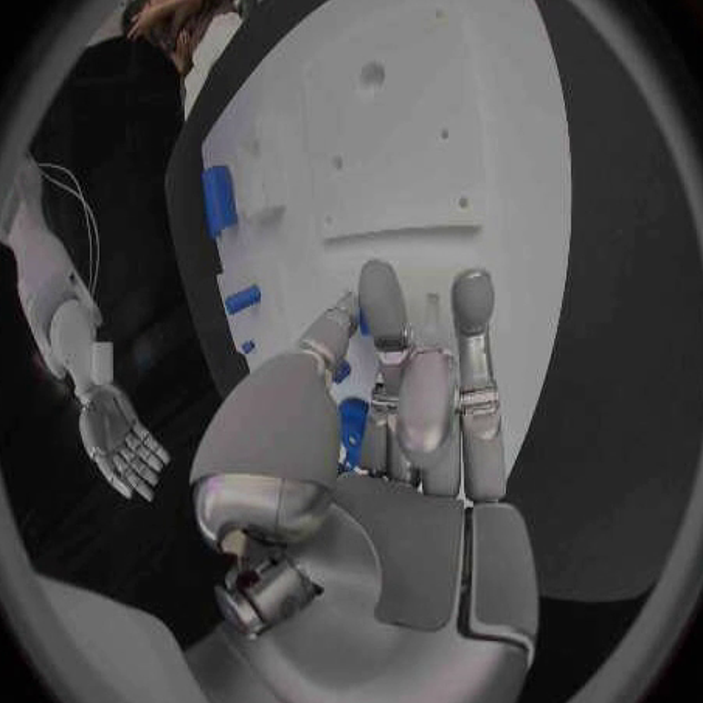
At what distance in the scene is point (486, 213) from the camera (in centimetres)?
8.8

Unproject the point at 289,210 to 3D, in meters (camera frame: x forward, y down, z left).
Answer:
(0.160, -0.095, 0.052)

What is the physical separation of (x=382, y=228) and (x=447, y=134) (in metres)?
0.055

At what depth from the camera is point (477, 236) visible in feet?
0.311

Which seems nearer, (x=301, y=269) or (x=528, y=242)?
(x=528, y=242)

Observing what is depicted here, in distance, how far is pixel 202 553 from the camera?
469 mm

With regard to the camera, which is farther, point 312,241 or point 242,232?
point 242,232

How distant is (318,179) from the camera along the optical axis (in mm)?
126

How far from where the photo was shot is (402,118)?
0.083 metres

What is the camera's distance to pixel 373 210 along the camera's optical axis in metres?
0.114

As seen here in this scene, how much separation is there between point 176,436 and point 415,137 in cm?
137.4

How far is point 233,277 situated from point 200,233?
0.157 meters

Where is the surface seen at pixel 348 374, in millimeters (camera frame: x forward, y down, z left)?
(194, 17, 3)

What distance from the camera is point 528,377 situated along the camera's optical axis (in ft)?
0.346

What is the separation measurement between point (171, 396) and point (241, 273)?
1.343m

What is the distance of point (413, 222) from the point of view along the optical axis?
0.340ft

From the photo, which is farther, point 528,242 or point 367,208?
point 367,208

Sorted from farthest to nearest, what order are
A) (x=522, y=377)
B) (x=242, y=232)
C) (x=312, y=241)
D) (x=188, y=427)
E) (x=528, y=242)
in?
(x=188, y=427) → (x=242, y=232) → (x=312, y=241) → (x=522, y=377) → (x=528, y=242)

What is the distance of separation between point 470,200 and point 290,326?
0.601 feet

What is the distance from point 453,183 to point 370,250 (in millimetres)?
63

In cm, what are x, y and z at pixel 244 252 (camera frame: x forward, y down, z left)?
(22.2, -9.4, 12.5)

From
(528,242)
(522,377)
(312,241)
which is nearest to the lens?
(528,242)

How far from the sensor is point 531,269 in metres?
0.084
